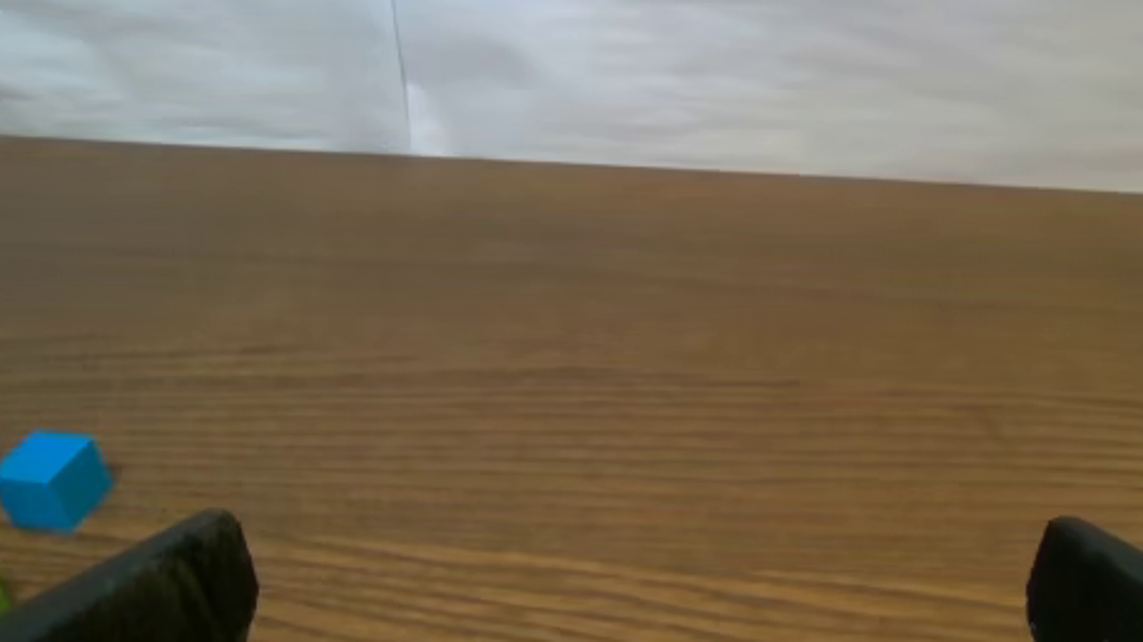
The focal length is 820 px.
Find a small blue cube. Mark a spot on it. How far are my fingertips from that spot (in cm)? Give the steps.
Where the fingertips would meet: at (638, 557), depth ~ 9.9 cm
Small blue cube: at (51, 483), depth ~ 30.9 cm
Ahead = object depth - fingertip depth = 30.9 - 9.9 = 21.0 cm
Right of the fingertips ~ -22.4 cm
Down from the fingertips ~ 3.7 cm
Straight-line distance = sqrt(ahead**2 + right**2 + down**2) = sqrt(21.0**2 + (-22.4)**2 + 3.7**2) = 30.9 cm
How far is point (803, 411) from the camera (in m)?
0.393
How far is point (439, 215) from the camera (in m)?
0.563
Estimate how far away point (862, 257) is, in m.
0.523
